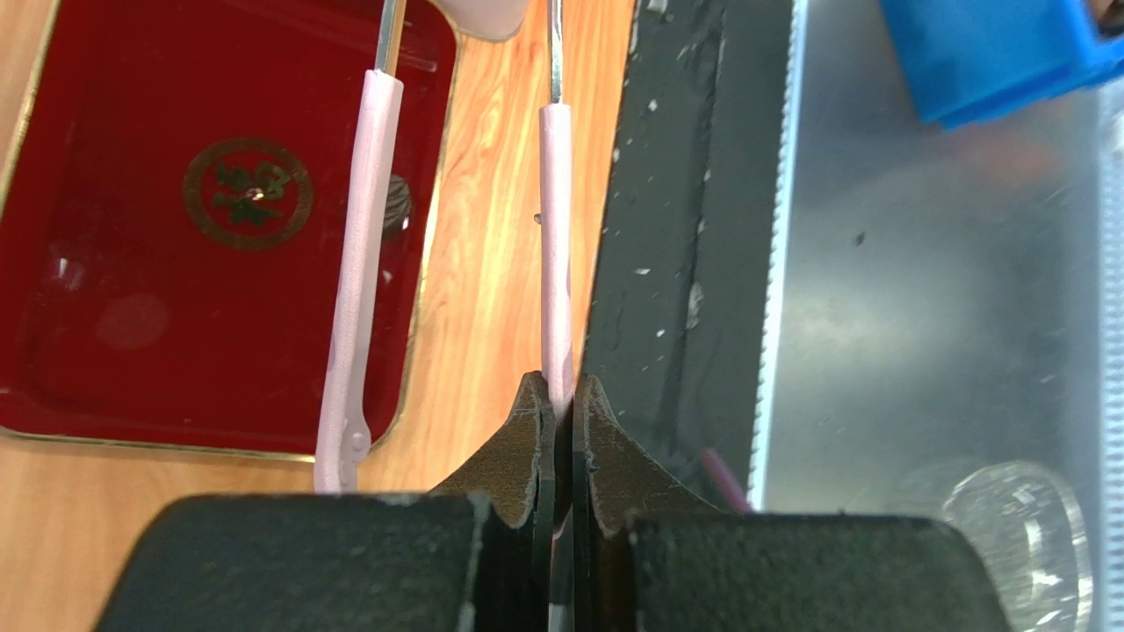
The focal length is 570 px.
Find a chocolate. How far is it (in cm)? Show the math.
Location: (400, 205)
Opposite edges: (394, 234), (403, 178)
Span in pixels = sqrt((403 - 394)^2 + (234 - 178)^2) = 57 px
Actual span ≈ 2.8 cm
Depth = focal length * actual span / span in pixels = 570 * 2.8 / 57 = 28.0 cm
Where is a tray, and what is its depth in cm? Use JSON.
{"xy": [120, 263], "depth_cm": 25.0}
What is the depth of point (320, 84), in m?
0.288
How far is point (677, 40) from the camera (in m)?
0.366
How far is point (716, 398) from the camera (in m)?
0.345
